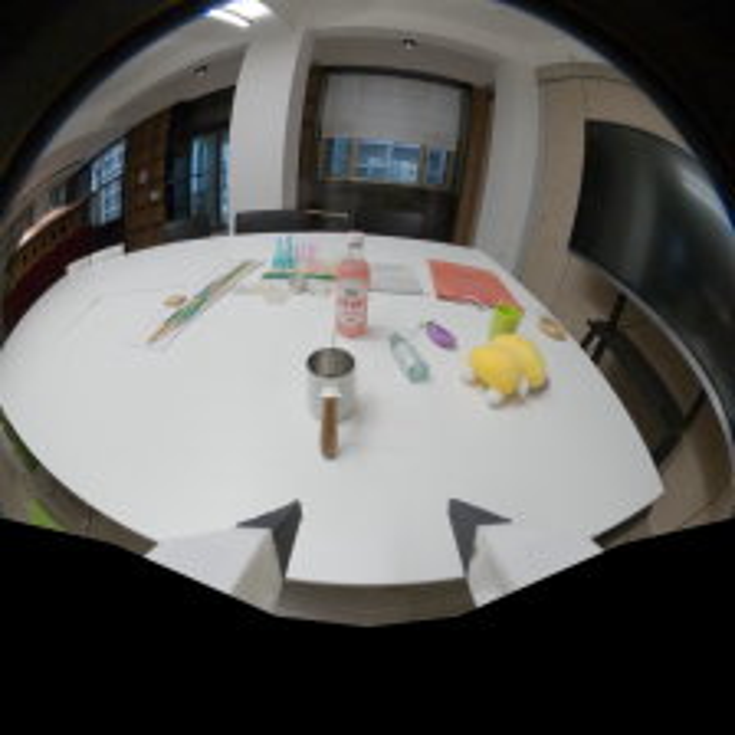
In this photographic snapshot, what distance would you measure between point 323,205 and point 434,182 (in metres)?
1.971

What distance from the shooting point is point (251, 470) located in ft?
1.139

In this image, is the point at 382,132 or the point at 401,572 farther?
the point at 382,132

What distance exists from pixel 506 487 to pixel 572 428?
22.6 centimetres

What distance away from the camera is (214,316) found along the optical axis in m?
0.651

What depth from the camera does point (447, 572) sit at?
0.258 meters

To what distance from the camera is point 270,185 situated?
7.639 ft

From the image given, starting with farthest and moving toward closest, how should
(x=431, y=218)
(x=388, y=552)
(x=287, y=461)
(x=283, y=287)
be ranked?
(x=431, y=218) → (x=283, y=287) → (x=287, y=461) → (x=388, y=552)

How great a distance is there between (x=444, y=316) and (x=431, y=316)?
38 millimetres

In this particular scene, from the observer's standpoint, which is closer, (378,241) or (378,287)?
(378,287)

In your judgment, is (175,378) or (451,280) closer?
(175,378)

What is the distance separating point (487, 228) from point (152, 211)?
18.797 ft

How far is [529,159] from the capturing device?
77.83 inches

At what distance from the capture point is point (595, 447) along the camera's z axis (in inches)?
15.88

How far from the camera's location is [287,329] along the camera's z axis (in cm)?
62.1

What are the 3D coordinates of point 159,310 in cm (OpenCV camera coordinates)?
(-61.6, -17.6, 66.8)

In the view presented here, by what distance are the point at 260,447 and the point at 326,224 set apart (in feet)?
16.145

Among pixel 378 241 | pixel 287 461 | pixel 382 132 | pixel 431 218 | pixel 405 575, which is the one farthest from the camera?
pixel 431 218

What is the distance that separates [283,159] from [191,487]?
117.70 inches

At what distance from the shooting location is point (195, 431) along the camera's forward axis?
38.2 cm

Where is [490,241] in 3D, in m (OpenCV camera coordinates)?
(1.410, -1.476, 2.843)

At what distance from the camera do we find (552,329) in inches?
27.98

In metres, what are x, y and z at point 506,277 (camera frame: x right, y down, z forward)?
(0.610, -0.405, 1.107)
